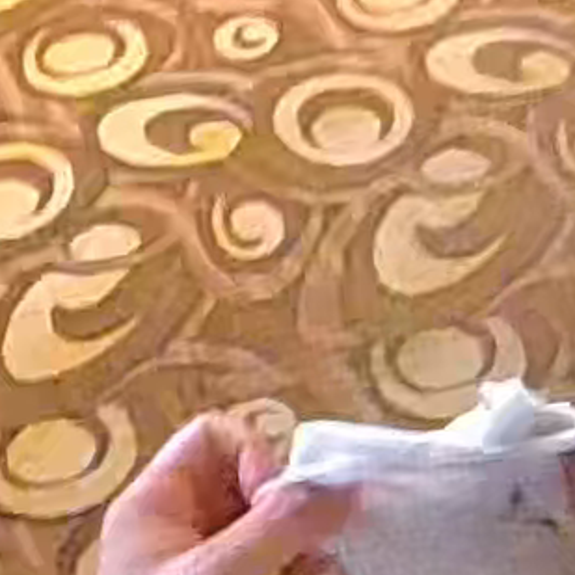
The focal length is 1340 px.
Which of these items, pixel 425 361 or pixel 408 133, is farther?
pixel 408 133

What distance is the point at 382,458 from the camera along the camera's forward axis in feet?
1.302

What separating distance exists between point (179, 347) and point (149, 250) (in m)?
0.195

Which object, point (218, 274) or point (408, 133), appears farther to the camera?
point (408, 133)

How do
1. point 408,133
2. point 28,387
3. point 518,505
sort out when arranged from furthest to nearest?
point 408,133
point 28,387
point 518,505

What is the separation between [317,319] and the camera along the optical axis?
193.4cm

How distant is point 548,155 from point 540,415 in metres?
1.837

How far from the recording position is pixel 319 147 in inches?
84.23

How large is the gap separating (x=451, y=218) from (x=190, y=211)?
394mm

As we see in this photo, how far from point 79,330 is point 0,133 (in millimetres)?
446

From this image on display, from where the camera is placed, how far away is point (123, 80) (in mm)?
2266

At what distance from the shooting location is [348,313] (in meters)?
1.936

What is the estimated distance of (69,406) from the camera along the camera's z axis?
6.077 ft

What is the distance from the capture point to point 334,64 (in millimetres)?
2301

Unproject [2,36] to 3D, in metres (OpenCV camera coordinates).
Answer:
(-0.492, -0.433, 2.341)

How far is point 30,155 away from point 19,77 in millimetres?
182

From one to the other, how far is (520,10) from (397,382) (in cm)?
78.8

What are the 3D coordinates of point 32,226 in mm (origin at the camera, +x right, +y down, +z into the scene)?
(-393, -94, 2072)

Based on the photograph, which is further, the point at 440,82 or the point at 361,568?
the point at 440,82

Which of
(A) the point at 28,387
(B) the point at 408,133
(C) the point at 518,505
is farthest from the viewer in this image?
(B) the point at 408,133

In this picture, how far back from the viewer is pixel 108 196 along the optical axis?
6.900ft

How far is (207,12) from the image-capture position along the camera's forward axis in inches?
91.82

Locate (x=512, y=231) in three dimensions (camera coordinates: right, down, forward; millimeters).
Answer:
(334, -82, 2022)
